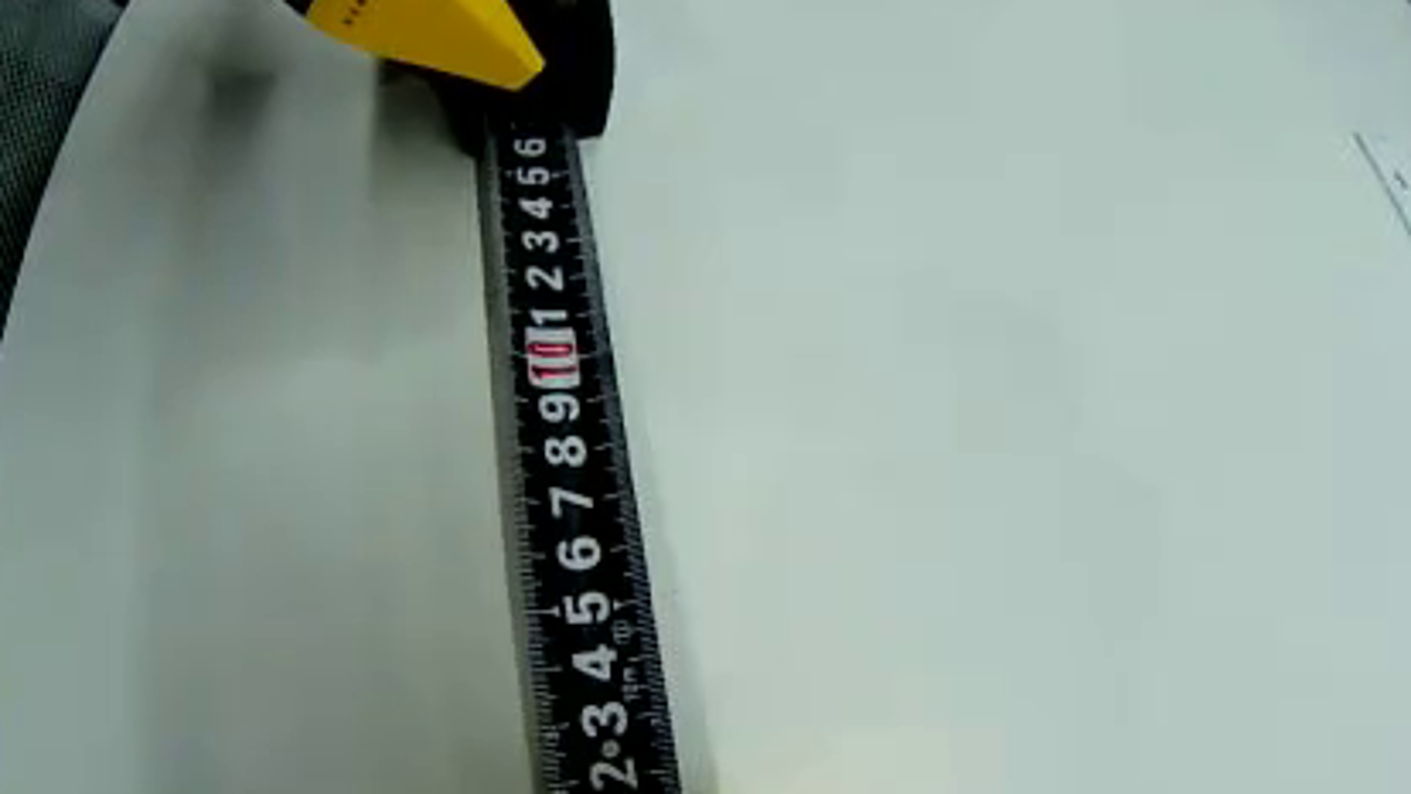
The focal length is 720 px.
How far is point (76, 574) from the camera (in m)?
0.141
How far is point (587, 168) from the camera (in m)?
0.167
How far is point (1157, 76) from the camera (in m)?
0.185
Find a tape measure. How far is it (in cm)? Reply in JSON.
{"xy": [604, 744], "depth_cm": 11.5}
